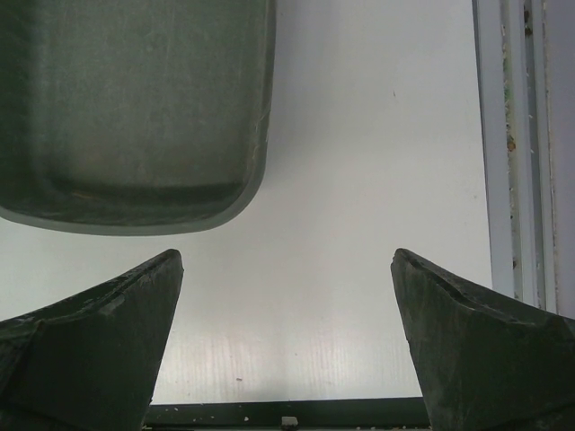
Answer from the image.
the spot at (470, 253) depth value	12.7 inches
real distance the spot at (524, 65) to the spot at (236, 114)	11.1 inches
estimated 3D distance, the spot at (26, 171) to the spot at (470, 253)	16.7 inches
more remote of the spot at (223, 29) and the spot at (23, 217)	the spot at (223, 29)
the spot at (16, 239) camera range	13.8 inches
